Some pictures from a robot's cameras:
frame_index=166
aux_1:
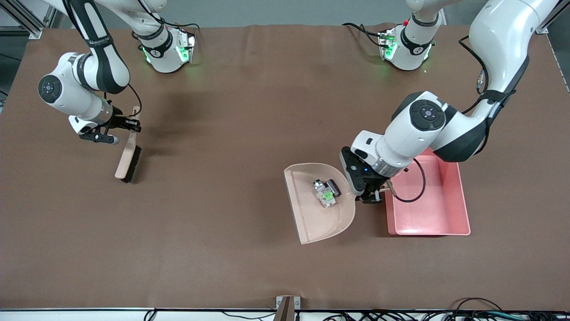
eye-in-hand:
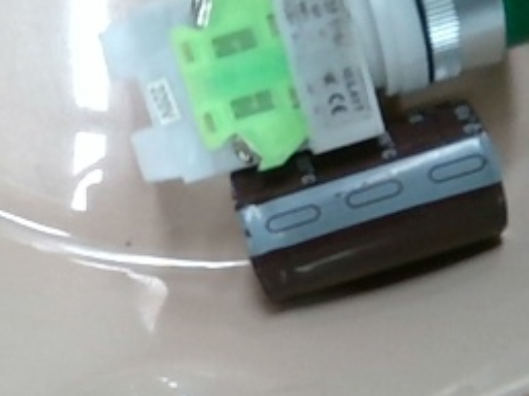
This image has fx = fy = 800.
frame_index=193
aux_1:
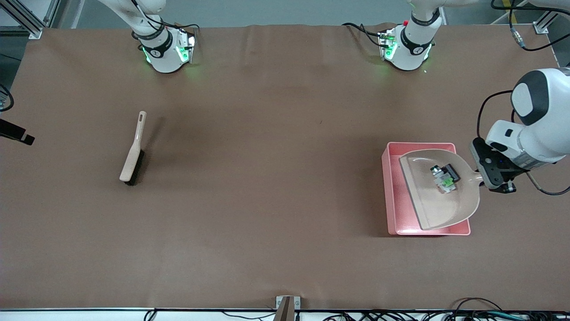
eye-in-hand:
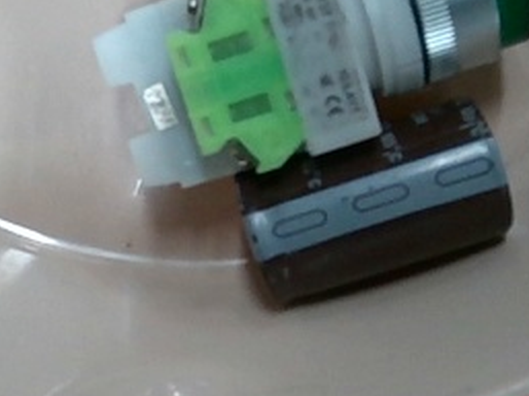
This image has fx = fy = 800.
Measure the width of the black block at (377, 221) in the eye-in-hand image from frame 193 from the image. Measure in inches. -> around 1.1in
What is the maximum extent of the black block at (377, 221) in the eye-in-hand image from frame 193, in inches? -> around 2.3in
